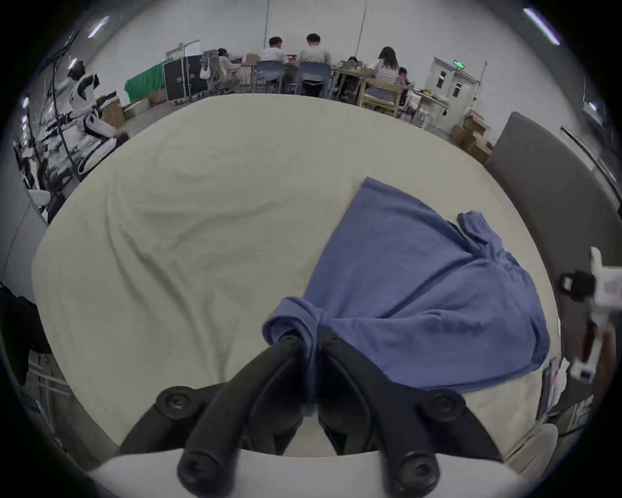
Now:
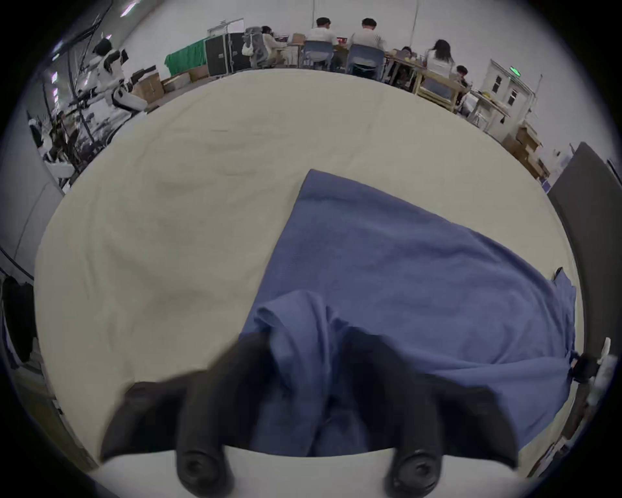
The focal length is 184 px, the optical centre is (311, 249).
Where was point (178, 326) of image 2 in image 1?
[216, 233]
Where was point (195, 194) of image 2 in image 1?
[212, 180]
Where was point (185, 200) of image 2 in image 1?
[206, 184]
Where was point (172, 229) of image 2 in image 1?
[202, 196]
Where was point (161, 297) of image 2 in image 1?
[203, 224]
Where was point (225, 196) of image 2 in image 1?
[231, 180]
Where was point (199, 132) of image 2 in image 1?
[197, 149]
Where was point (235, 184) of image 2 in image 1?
[235, 174]
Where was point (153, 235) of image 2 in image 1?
[189, 201]
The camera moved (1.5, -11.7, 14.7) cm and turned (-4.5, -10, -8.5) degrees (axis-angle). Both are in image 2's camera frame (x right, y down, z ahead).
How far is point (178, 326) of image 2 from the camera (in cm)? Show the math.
Same point in image 1: (216, 233)
Lens distortion: too large to triangulate
Estimated depth ≈ 10.7 cm
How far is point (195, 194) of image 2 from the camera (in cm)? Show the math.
Same point in image 1: (212, 180)
Lens distortion: too large to triangulate
Estimated depth ≈ 16.9 cm
